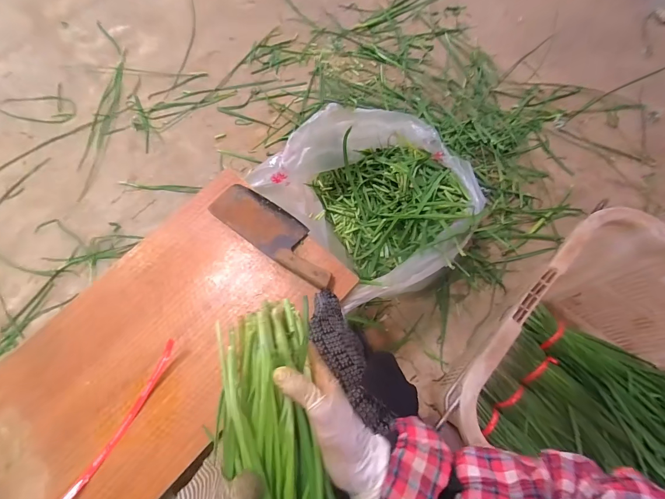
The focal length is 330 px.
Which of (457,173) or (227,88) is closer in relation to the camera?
(457,173)

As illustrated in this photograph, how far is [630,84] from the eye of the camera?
1039 mm

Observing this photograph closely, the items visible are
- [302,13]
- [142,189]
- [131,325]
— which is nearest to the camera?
[131,325]

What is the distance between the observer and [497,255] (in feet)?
2.914

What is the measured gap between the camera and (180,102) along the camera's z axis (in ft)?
3.726

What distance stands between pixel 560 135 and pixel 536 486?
42.29 inches

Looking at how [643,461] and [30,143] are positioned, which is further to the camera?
[30,143]

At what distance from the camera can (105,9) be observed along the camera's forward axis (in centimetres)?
133.0

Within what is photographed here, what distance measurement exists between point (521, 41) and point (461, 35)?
0.207 metres

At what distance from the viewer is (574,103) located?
1.084 meters

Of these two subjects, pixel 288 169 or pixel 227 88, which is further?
pixel 227 88

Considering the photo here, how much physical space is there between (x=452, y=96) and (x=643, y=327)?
0.808 metres

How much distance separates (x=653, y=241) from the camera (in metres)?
0.541

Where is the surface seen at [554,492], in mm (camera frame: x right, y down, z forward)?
(181, 198, 268)

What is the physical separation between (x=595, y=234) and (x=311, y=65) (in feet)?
3.267

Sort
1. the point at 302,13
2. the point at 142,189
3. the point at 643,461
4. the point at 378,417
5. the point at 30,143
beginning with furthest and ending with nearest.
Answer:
the point at 302,13 → the point at 30,143 → the point at 142,189 → the point at 643,461 → the point at 378,417

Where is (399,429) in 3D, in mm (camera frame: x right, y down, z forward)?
(63, 170, 311)

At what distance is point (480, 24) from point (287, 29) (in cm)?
74.0

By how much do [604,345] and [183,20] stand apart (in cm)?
169.1

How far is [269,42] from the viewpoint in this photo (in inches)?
47.72

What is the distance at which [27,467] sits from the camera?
0.500 meters

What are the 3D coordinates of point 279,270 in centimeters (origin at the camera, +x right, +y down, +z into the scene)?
(-9.5, 3.8, 59.0)

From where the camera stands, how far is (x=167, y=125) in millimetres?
1108
